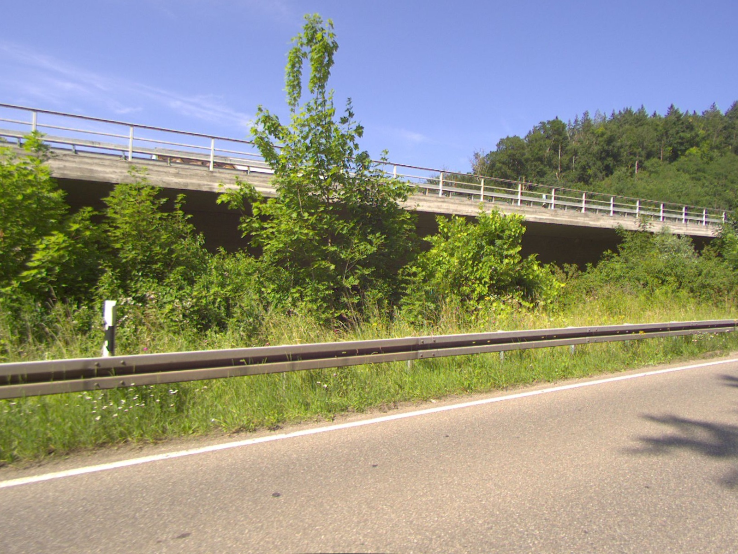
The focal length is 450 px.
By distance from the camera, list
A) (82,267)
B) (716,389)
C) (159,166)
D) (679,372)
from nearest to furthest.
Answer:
1. (716,389)
2. (679,372)
3. (82,267)
4. (159,166)

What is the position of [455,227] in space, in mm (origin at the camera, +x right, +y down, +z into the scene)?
(2596, -1424, 13877)

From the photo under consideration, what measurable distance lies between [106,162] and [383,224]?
319 inches

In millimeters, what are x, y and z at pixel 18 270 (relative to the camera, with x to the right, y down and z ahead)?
(-5829, -100, 7285)

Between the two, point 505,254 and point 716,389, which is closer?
point 716,389

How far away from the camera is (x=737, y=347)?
1122cm

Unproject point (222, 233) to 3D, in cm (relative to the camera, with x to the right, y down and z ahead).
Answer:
(-604, -172, 1846)

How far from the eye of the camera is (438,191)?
19.3 m

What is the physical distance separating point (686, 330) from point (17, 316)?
14180 mm

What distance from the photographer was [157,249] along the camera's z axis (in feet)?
28.5

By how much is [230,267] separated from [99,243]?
281 cm

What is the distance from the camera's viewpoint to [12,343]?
639 centimetres

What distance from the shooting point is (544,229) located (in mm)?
26969

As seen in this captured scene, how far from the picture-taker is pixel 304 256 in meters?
9.74

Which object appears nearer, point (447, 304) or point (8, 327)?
point (8, 327)

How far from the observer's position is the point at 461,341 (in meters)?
6.97

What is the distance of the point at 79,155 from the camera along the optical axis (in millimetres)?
12230

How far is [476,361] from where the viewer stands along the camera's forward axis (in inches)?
267

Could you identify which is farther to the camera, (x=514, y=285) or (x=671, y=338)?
(x=514, y=285)

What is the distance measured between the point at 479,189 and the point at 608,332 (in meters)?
12.3

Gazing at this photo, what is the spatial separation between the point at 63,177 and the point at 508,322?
1212cm

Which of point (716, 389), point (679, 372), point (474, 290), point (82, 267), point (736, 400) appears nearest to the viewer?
point (736, 400)

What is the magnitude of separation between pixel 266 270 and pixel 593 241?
2607 cm
